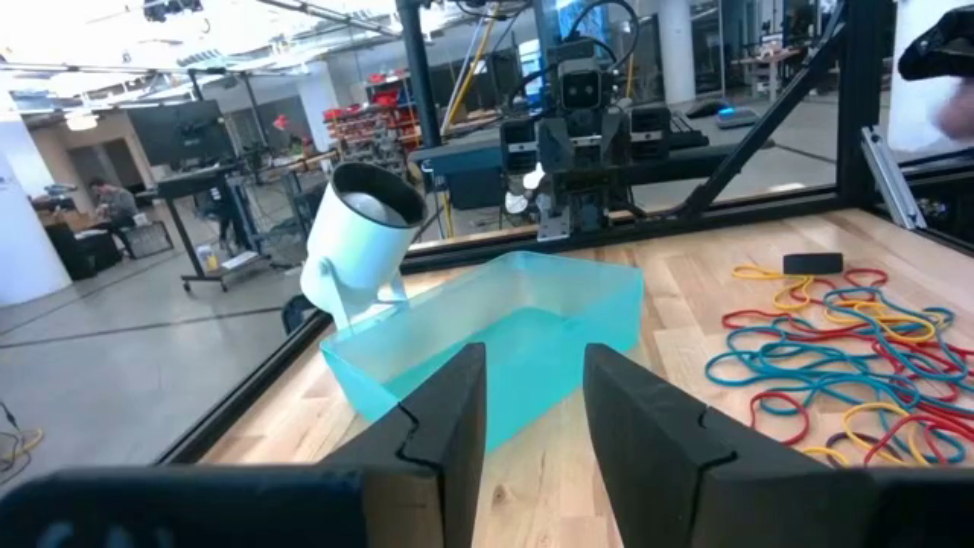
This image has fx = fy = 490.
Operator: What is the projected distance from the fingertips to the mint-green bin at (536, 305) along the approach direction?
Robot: About 13 inches along the axis.
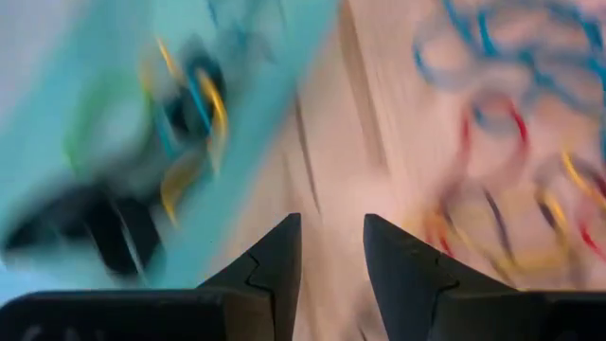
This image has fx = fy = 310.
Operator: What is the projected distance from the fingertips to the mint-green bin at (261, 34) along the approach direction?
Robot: About 5 inches along the axis.
